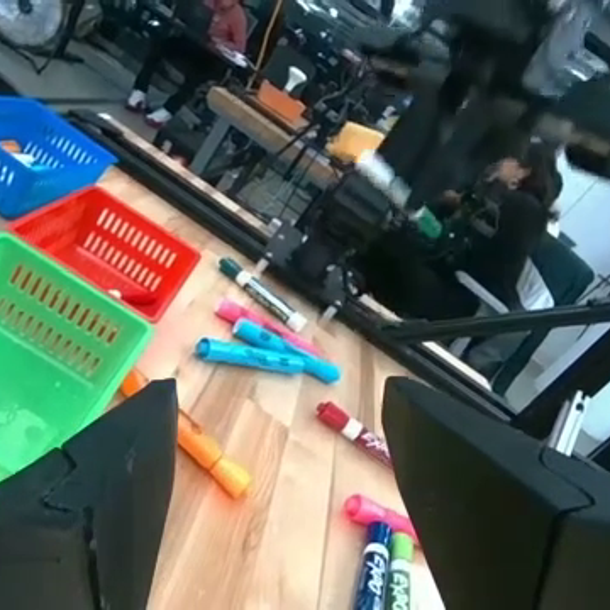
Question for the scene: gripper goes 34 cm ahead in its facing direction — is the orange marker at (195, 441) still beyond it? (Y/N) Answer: N
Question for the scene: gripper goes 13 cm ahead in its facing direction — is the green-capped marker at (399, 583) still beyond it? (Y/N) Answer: Y
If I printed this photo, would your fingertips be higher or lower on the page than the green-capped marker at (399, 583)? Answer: In the photo, the fingertips appear higher than the green-capped marker at (399, 583).
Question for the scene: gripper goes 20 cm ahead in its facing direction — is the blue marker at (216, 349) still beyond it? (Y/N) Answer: Y
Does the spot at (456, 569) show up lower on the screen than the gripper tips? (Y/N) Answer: Y.
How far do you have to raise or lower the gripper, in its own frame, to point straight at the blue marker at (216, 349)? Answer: The up/down offset of the blue marker at (216, 349) from the tool axis, in the gripper's own frame, is 13.3 cm down.
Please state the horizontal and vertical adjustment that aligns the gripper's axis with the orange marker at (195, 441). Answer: The sideways and vertical offset from the gripper's axis to the orange marker at (195, 441) is 3.7 cm to the left and 14.6 cm down.
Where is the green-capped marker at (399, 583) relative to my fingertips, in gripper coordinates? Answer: Shift 9.4 cm to the right, 22.8 cm down and 17.2 cm forward.
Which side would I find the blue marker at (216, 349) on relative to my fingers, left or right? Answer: Left, judging by the image.
